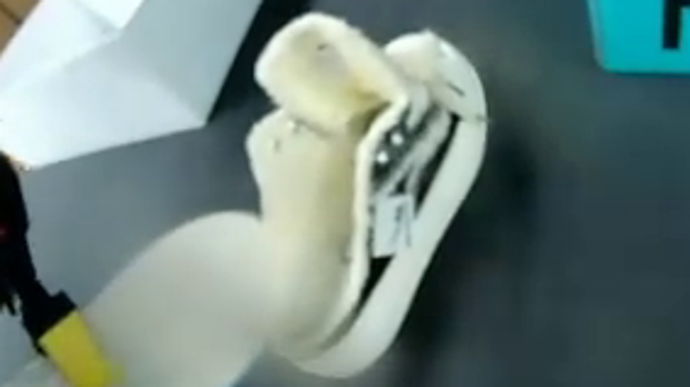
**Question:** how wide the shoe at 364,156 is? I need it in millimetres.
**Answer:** Around 122 mm across.

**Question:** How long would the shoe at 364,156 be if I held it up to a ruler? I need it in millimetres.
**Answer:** 195 mm end to end.

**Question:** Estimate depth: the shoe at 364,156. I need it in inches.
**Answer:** I'd say 10.5 in.

